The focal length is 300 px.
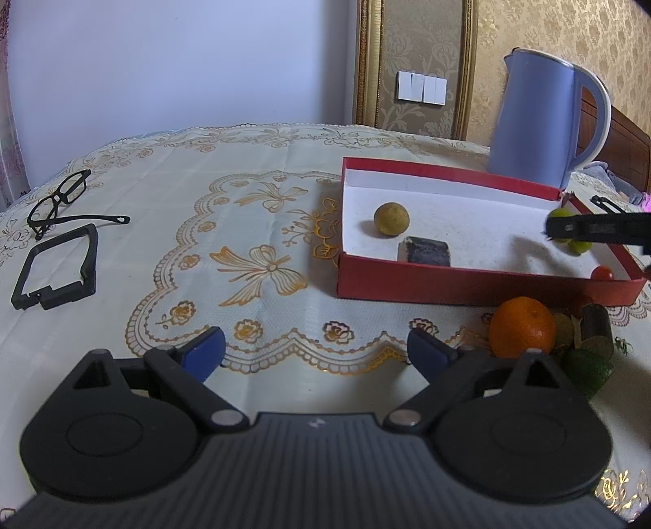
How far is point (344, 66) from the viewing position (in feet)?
2.56

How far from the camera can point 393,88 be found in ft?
2.51

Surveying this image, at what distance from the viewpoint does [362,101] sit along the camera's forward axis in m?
0.76

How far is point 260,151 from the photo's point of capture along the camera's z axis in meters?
0.43

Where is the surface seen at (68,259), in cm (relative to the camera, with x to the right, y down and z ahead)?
(-22.8, 0.2, 21.0)

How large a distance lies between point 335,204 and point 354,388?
0.634 ft

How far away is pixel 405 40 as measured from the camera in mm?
682

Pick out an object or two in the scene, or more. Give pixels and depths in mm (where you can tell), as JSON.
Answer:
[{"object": "small red tomato", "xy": [601, 272]}, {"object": "red box", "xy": [447, 282], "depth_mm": 170}, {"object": "tan round fruit", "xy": [391, 218], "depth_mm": 234}, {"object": "blue kettle", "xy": [541, 118], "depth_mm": 313}]

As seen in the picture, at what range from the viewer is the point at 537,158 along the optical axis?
0.34 metres

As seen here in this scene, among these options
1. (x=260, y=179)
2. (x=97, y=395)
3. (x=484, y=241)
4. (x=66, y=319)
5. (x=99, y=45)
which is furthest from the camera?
(x=99, y=45)

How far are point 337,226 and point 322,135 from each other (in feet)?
1.07

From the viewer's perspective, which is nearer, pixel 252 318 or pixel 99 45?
pixel 252 318

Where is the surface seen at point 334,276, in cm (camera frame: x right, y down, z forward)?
(1.2, 1.2, 20.4)

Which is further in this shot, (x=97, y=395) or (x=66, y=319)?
(x=66, y=319)

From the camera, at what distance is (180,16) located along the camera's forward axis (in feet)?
1.98

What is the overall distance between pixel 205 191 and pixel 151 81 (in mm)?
705

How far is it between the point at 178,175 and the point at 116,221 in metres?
0.13

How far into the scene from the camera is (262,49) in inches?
28.30
